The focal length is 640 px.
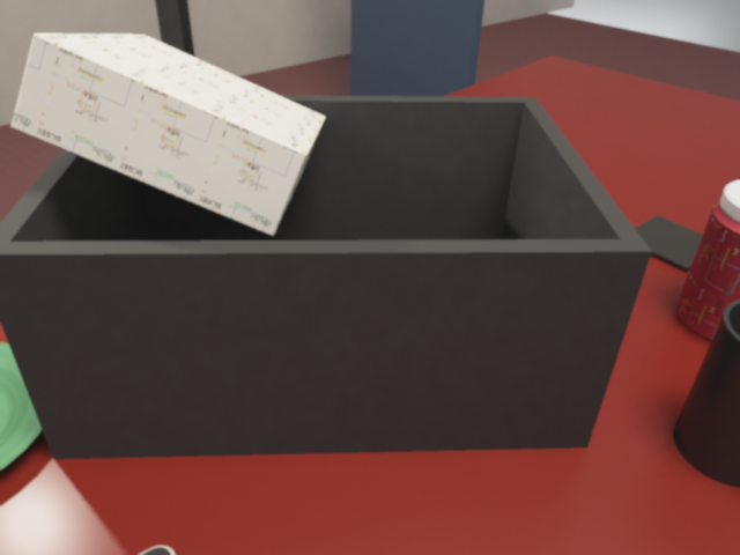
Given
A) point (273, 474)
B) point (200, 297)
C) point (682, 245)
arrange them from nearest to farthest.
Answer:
point (200, 297), point (273, 474), point (682, 245)

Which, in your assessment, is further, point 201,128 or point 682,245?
point 682,245

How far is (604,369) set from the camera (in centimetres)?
42.3

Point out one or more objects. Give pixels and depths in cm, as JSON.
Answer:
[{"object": "box", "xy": [168, 121], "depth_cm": 37.7}, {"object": "tile", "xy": [670, 242], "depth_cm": 69.8}]

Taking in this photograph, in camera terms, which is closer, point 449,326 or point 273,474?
point 449,326

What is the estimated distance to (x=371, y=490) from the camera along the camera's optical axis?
0.43 m

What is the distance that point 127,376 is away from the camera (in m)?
0.41

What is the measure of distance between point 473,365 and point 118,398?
0.759 ft

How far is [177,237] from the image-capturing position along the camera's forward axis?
2.080ft

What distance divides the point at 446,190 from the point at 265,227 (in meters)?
0.27

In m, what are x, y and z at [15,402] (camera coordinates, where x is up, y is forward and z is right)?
(-0.094, 0.481, -0.266)

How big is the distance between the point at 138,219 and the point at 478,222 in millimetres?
327

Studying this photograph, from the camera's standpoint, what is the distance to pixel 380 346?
402 mm

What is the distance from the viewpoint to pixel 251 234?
0.64 metres

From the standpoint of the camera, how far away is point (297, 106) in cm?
54.3

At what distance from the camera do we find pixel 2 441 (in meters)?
0.45

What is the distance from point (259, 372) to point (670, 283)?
0.44 metres

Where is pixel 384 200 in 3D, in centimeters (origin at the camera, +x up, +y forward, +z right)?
(7.4, 62.2, 1.4)
